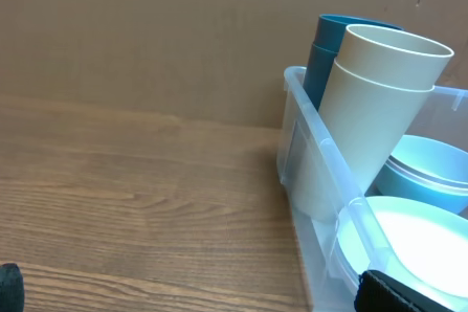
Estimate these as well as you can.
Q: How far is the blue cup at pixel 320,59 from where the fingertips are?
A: 35.9 cm.
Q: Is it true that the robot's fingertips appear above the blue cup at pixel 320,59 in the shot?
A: No.
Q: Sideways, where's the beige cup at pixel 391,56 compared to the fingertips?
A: Right: 16.0 cm.
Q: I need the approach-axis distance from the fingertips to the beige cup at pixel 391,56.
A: 21.1 cm.
